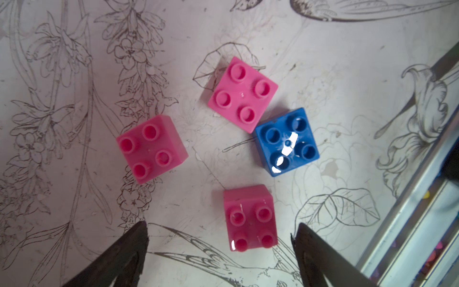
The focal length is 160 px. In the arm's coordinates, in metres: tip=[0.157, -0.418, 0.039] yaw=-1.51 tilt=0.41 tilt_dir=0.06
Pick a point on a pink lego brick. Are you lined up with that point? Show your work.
Pink lego brick: at (241, 98)
Where the gripper would land: (222, 223)
Error right in the picture ≈ 0.011 m
Error up in the picture ≈ 0.074 m
Picture right, in the arm's axes = (cos(yaw), sin(yaw)) = (cos(-1.51), sin(-1.51)) = (0.061, -0.998)
Picture up, in the arm's axes = (-sin(yaw), cos(yaw)) = (0.998, 0.061)
Move = error right × picture right + error up × picture up = 0.011 × (0.061, -0.998) + 0.074 × (0.998, 0.061) = (0.075, -0.006) m
New position = tip + move = (0.157, -0.418) + (0.075, -0.006) = (0.232, -0.424) m
Distance to move = √(0.075² + (-0.006)²) = 0.075 m
Lined up (within 0.02 m)? 0.075 ≥ 0.02, so no
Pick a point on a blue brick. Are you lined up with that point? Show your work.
Blue brick: at (284, 138)
Where the gripper would land: (222, 223)
Error right in the picture ≈ 0.037 m
Error up in the picture ≈ 0.052 m
Picture right, in the arm's axes = (cos(yaw), sin(yaw)) = (cos(-1.51), sin(-1.51)) = (0.061, -0.998)
Picture up, in the arm's axes = (-sin(yaw), cos(yaw)) = (0.998, 0.061)
Move = error right × picture right + error up × picture up = 0.037 × (0.061, -0.998) + 0.052 × (0.998, 0.061) = (0.054, -0.034) m
New position = tip + move = (0.157, -0.418) + (0.054, -0.034) = (0.211, -0.452) m
Distance to move = √(0.054² + (-0.034)²) = 0.064 m
Lined up (within 0.02 m)? 0.064 ≥ 0.02, so no
